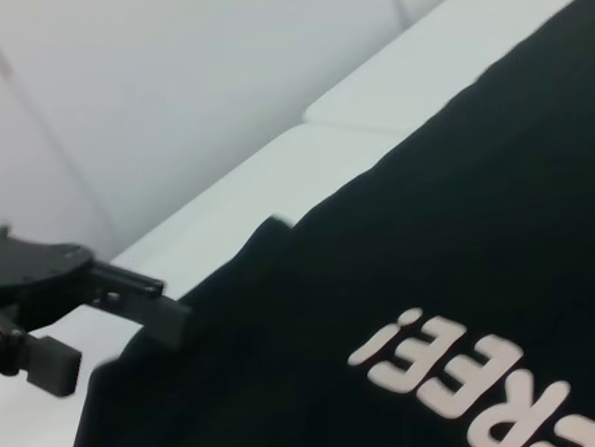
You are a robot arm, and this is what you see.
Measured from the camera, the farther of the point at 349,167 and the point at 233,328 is the point at 349,167.
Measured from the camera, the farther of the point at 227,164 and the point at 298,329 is the point at 227,164.
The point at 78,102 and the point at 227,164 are 0.165 m apart.
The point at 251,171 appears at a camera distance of 0.792 m.
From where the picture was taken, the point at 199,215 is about 0.760 m away.
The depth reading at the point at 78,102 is 0.759 m.
